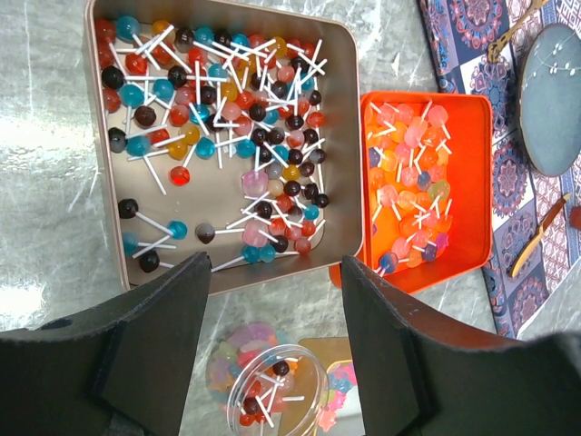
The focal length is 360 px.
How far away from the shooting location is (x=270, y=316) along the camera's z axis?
0.323 m

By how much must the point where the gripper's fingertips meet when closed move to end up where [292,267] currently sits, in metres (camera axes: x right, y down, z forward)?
(0.009, 0.019, 0.129)

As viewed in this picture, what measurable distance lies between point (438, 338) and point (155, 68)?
0.254 meters

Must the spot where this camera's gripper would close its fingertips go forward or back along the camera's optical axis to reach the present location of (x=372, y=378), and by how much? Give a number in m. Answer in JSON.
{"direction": "back", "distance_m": 0.053}

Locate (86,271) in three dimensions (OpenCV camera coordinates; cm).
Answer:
(-13.9, 3.5, 24.2)

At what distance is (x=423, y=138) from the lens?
15.38 inches

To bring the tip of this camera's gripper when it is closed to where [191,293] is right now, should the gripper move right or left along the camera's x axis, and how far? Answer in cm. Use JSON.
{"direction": "left", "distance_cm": 2.8}

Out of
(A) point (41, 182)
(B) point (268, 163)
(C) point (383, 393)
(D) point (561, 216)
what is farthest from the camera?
(D) point (561, 216)

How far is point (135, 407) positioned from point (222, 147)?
0.737 ft

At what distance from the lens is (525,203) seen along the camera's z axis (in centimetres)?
53.5

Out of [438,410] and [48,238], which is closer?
[438,410]

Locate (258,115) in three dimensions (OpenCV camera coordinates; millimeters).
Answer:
(-24, -81, 276)

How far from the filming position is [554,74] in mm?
523

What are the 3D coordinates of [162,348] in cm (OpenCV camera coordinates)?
(-3.5, 3.5, 9.7)

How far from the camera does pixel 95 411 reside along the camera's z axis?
0.223 feet

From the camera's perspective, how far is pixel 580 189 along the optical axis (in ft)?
2.072

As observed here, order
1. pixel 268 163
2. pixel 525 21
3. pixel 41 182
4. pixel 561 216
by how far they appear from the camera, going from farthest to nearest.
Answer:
pixel 561 216 → pixel 525 21 → pixel 268 163 → pixel 41 182

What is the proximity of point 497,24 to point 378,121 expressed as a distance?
0.839 feet

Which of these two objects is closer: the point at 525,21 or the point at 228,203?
the point at 228,203

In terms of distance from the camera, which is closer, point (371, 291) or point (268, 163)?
point (371, 291)

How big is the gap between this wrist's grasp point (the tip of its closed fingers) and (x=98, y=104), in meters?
0.135

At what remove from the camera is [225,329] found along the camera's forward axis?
11.89 inches

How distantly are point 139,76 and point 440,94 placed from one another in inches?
10.47

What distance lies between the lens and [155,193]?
25.9 centimetres

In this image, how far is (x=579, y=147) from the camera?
1.813 feet

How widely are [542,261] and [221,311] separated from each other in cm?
55.8

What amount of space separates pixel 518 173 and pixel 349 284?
50.6 cm
